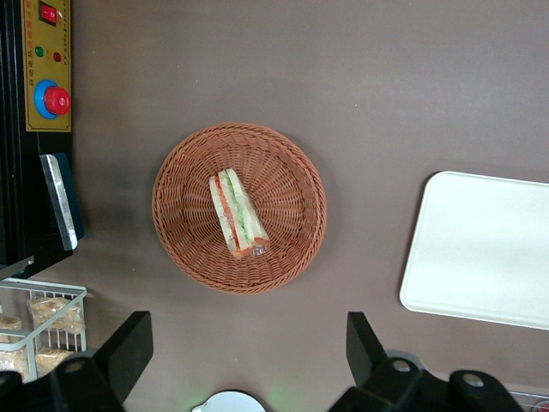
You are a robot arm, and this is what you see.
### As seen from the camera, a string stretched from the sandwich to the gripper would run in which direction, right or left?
Right.

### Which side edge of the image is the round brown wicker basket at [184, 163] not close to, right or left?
Right.

